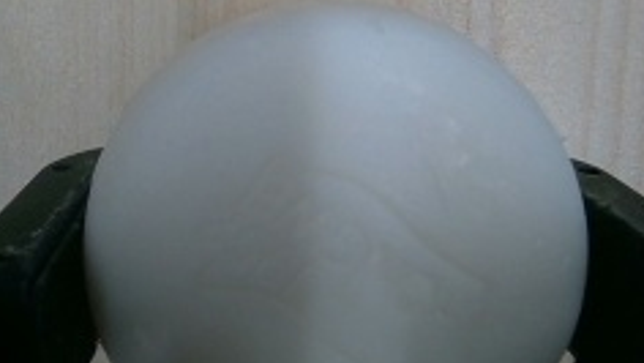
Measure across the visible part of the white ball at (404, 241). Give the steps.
Actual span: about 6.2 cm
Edge pixels: (85, 241), (585, 241)
Apparent span = 585 - 85 = 500 px
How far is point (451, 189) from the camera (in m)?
0.066
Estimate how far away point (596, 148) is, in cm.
11.9
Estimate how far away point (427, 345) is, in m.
0.067
